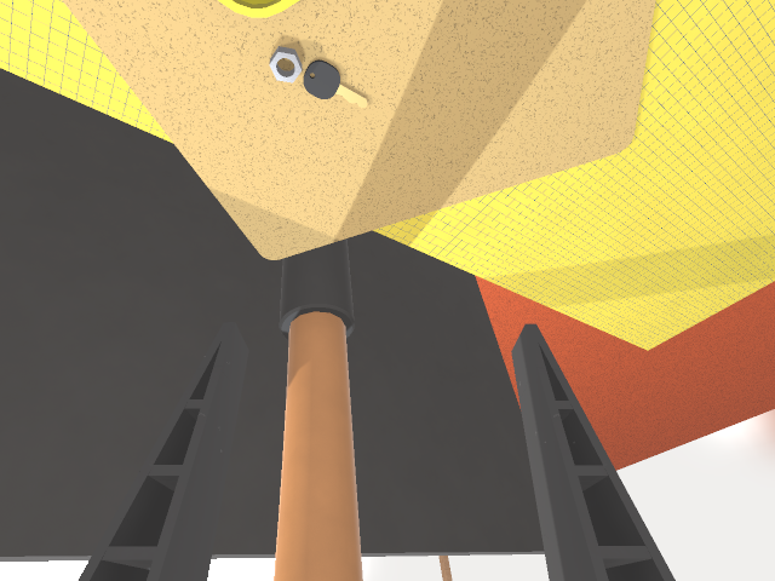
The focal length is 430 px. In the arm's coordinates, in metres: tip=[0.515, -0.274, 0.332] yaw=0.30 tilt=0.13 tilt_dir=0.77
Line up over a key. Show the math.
Key: pixel (328, 84)
Going straight down, the gripper lands at: (340, 34)
Gap right in the image: about -0.011 m
Gap up in the image: about -0.032 m
Image right, in the arm's axes = (cos(yaw), sin(yaw)) = (cos(0.30), sin(0.30)) = (0.955, 0.296)
Image up, in the arm's axes = (-sin(yaw), cos(yaw)) = (-0.296, 0.955)
Move = gap right * image right + gap up * image up = -0.011 * (0.955, 0.296) + (-0.032) * (-0.296, 0.955) = (-0.001, -0.034) m
Goal = tip + move = (0.515, -0.274) + (-0.001, -0.034) = (0.514, -0.308) m
Distance to move = sqrt((-0.001)^2 + (-0.034)^2) = 0.034 m
Lined up already (within 0.02 m)? 0.034 >= 0.02, so no
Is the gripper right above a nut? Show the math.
Nut: pixel (281, 73)
Going straight down, the gripper lands at: (340, 34)
Gap right in the image: about -0.043 m
Gap up in the image: about -0.021 m
Image right, in the arm's axes = (cos(yaw), sin(yaw)) = (cos(0.30), sin(0.30)) = (0.955, 0.296)
Image up, in the arm's axes = (-sin(yaw), cos(yaw)) = (-0.296, 0.955)
Move = gap right * image right + gap up * image up = -0.043 * (0.955, 0.296) + (-0.021) * (-0.296, 0.955) = (-0.035, -0.033) m
Goal = tip + move = (0.515, -0.274) + (-0.035, -0.033) = (0.480, -0.307) m
Distance to move = sqrt((-0.035)^2 + (-0.033)^2) = 0.048 m
Lined up (within 0.02 m)? 0.048 >= 0.02, so no
